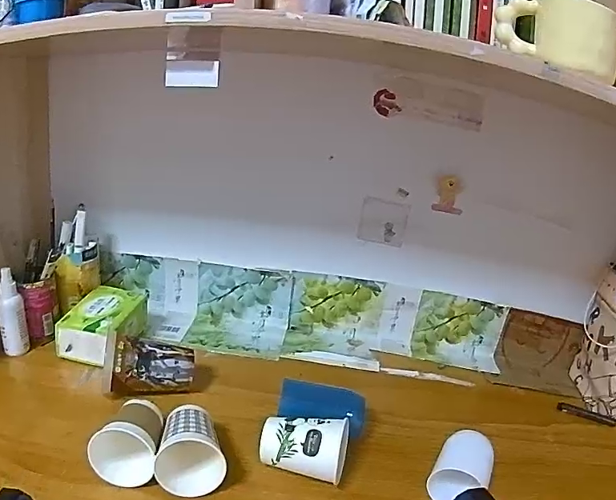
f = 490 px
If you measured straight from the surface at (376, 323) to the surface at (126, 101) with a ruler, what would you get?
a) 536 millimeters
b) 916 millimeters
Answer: a
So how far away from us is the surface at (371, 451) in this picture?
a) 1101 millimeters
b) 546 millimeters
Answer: b
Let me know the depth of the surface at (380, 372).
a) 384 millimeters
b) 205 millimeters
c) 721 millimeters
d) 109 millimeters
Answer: c
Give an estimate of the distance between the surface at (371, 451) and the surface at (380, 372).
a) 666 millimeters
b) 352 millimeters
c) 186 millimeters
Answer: c
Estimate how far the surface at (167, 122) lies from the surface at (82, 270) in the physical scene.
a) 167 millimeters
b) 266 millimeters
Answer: b
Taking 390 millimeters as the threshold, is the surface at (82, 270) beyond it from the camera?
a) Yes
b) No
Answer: a
